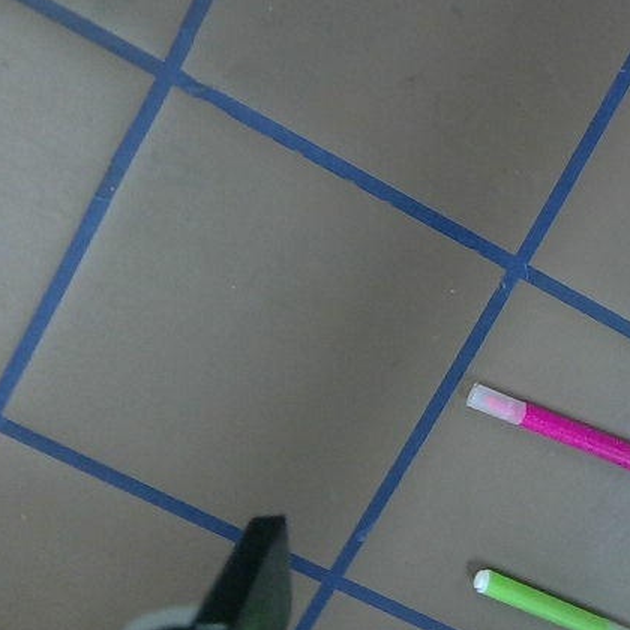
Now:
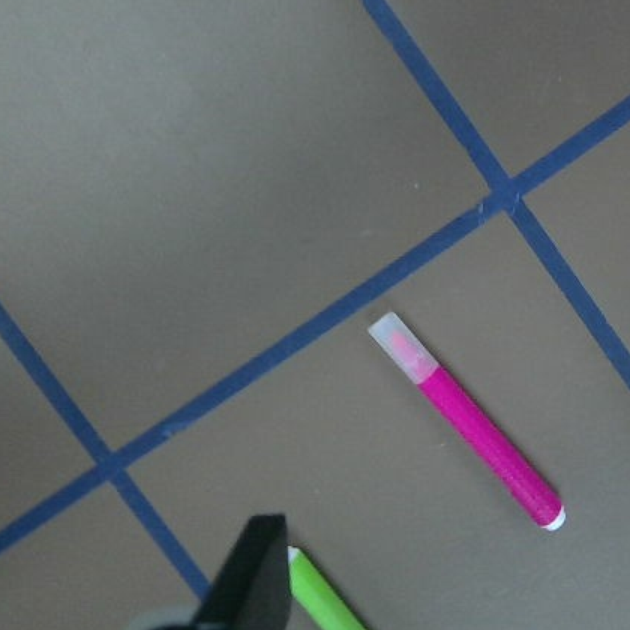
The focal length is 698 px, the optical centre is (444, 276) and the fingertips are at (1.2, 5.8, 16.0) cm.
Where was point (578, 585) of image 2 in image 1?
out of view
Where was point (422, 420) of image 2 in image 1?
[531, 445]
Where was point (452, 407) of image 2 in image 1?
[548, 428]
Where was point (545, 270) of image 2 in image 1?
[567, 305]
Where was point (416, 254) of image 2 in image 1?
[474, 336]
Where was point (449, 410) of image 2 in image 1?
[547, 431]
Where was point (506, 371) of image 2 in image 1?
[572, 384]
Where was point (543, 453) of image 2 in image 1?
[622, 426]
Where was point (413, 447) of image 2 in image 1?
[533, 466]
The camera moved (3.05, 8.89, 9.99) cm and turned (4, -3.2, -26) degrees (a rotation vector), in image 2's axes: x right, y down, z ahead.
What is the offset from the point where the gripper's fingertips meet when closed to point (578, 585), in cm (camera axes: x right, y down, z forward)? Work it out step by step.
Match in image 1: out of view, so can't triangulate
Depth: about 34.9 cm
Right of the camera = (x - centre x) * depth / focal length = (578 - 444) * 34.9 / 698 = 6.7 cm
Down from the camera = (y - centre y) * depth / focal length = (585 - 276) * 34.9 / 698 = 15.5 cm
From the fingertips = (right, down, depth) - fingertips = (6.7, 15.5, 34.9) - (1.2, 5.8, 16.0) = (5.5, 9.7, 18.9) cm
Between the fingers? no
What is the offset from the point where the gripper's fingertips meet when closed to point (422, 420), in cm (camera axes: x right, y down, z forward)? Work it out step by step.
Match in image 1: (531, 445)
Lens distortion: small
Corrected for the turn = (531, 445) rotated by (-4, 3.2, 26) degrees = (475, 528)
Disparity in y = 528 - 420 = 108 px
Pixels from centre = 528 - 276 = 252 px
Depth = (focal length * move down - pixels from centre * move ahead) / disparity = (698 * 8.89 - 252 * 9.99) / 108 = (6205.22 - 2517.48) / 108 = 3687.74 / 108 = 34.1 cm
Right of the camera = (x - centre x) * depth / focal length = (422 - 444) * 34.1 / 698 = -1.1 cm
Down from the camera = (y - centre y) * depth / focal length = (420 - 276) * 34.1 / 698 = 7.0 cm
From the fingertips = (right, down, depth) - fingertips = (-1.1, 7.0, 34.1) - (1.2, 5.8, 16.0) = (-2.3, 1.2, 18.1) cm
Between the fingers? no
